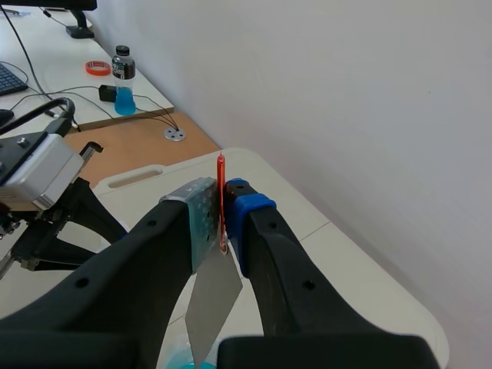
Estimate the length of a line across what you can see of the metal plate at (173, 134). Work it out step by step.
True span ≈ 7.5 cm
Edges: (164, 133), (186, 136)
Apparent span = √((186 - 164)² + (136 - 133)²) = 22 px
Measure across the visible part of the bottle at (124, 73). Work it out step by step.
True span ≈ 22.8 cm
Edges: (124, 45), (124, 114)
Apparent span = 114 - 45 = 69 px
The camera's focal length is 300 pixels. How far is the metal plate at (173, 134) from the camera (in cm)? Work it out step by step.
Depth = focal length · true span / apparent span = 300 · 7.5 / 22 = 102.3 cm
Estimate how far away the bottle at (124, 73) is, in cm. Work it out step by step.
Depth = focal length · true span / apparent span = 300 · 22.8 / 69 = 99.1 cm
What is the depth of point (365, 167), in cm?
66.9
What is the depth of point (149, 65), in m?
1.22
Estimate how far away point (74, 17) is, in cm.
146.9
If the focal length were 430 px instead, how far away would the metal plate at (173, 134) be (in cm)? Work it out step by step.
Depth = focal length · true span / apparent span = 430 · 7.5 / 22 = 146.6 cm
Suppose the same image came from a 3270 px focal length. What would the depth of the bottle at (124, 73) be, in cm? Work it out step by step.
Depth = focal length · true span / apparent span = 3270 · 22.8 / 69 = 1080.5 cm
